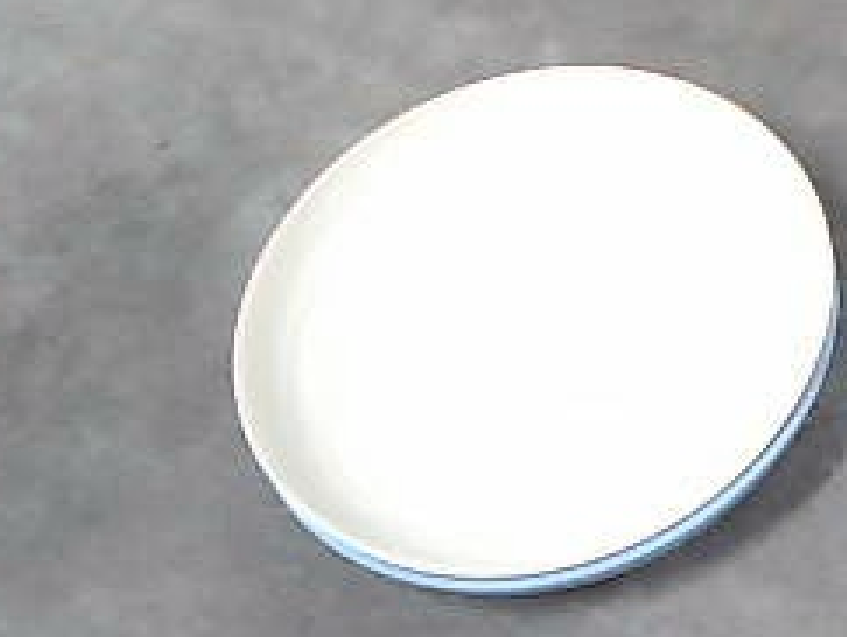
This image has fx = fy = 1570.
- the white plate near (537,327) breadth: 19.9 centimetres.
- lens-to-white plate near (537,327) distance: 53.6 centimetres.
